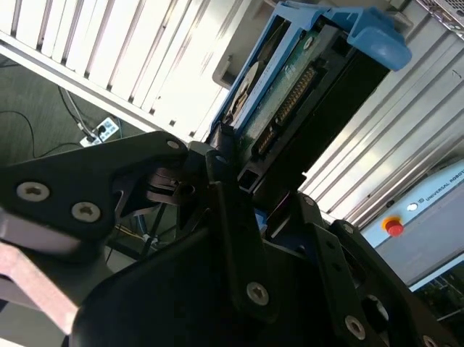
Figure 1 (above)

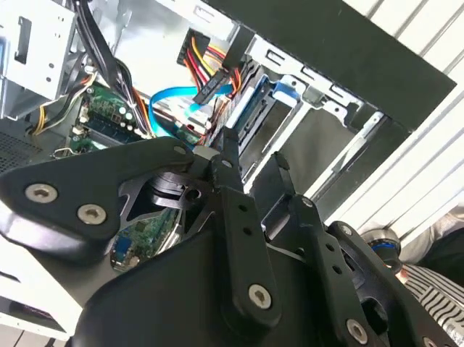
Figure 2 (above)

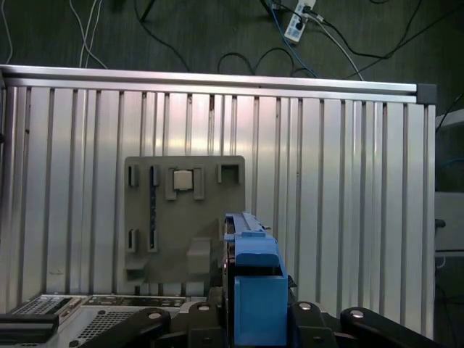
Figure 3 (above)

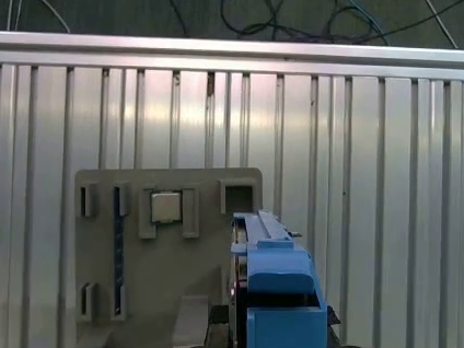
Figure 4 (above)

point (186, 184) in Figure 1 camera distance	113 mm
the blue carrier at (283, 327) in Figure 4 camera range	113 mm
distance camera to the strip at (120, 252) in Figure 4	481 mm
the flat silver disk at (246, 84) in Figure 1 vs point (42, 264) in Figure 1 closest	point (42, 264) in Figure 1
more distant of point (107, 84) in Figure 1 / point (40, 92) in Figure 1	point (40, 92) in Figure 1
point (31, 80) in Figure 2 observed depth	187 mm
